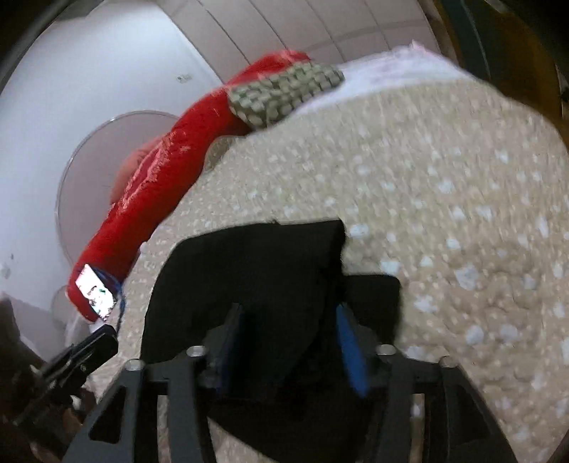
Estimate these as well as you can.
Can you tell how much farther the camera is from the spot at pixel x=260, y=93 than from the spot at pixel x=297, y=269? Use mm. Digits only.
417
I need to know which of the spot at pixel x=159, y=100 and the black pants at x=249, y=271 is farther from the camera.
spot at pixel x=159, y=100
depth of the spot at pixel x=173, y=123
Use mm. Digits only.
1419
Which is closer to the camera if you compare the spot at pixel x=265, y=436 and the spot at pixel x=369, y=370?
spot at pixel x=369, y=370
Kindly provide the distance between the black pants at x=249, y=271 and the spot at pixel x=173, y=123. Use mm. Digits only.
1905
